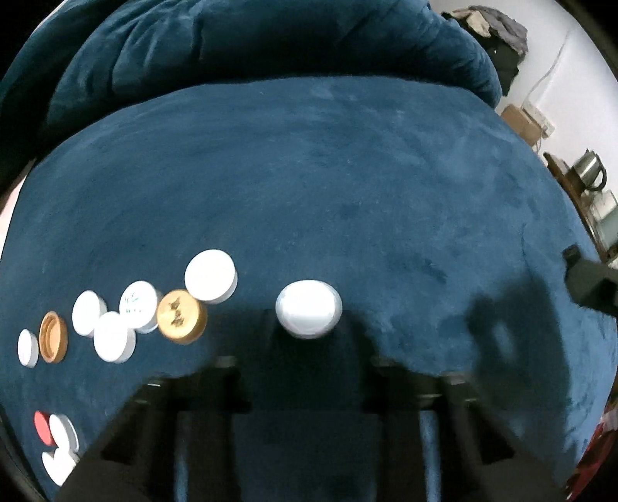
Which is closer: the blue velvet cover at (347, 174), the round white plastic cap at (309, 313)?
Weighing the blue velvet cover at (347, 174) against the round white plastic cap at (309, 313) for camera distance, the nearer is the round white plastic cap.
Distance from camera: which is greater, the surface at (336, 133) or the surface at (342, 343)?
Of the surface at (336, 133) and the surface at (342, 343), the one sitting further away is the surface at (336, 133).
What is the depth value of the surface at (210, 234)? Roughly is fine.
The distance from the camera to the surface at (210, 234) is 6 inches.
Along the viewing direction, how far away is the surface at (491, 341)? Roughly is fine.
The estimated depth of the surface at (491, 341) from the camera is 5 inches.
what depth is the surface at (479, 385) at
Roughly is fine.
The distance between the camera and the surface at (479, 385) comes out to 4 inches.
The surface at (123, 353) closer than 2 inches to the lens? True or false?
False
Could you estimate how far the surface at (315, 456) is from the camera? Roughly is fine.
The surface at (315, 456) is at a depth of 4 inches.
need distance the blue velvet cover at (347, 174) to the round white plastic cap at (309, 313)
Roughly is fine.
The real-world distance between the blue velvet cover at (347, 174) and the round white plastic cap at (309, 313) is approximately 5 inches.
